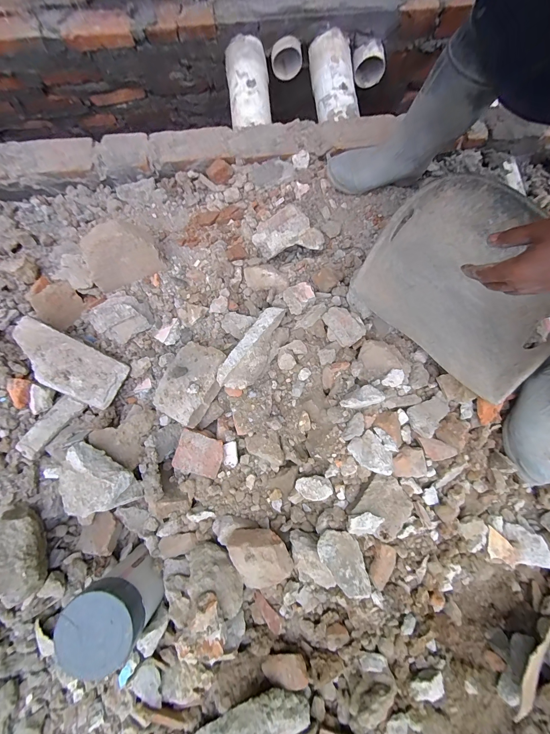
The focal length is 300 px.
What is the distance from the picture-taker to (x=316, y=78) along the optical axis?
2.957ft

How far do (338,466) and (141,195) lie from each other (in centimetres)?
81.4

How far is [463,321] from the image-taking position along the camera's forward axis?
0.680 m

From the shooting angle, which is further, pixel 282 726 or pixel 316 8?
pixel 316 8

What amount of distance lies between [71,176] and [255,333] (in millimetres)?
666

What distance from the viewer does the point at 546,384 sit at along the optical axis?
0.578 metres

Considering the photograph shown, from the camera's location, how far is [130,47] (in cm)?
88.7

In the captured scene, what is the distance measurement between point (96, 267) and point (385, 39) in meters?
1.079

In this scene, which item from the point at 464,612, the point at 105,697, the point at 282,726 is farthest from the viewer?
the point at 464,612

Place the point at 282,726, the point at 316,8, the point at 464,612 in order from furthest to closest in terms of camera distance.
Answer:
the point at 316,8
the point at 464,612
the point at 282,726

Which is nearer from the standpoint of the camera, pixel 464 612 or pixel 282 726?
pixel 282 726

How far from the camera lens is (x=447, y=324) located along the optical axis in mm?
656

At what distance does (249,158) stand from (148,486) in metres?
0.801

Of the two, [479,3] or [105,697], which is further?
[105,697]

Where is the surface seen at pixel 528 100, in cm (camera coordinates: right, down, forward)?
(35.7, -37.5, 44.6)

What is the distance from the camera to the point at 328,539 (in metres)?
0.518

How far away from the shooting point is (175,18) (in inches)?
33.66

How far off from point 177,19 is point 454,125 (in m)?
0.829

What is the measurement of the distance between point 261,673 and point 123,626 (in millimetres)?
249

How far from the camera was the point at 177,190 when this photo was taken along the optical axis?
0.775m

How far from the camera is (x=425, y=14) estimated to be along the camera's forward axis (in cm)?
88.7

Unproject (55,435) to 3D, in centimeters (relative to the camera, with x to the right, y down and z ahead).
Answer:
(-45.0, 14.1, 60.5)

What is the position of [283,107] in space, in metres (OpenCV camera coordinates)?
(0.028, -0.930, 1.113)
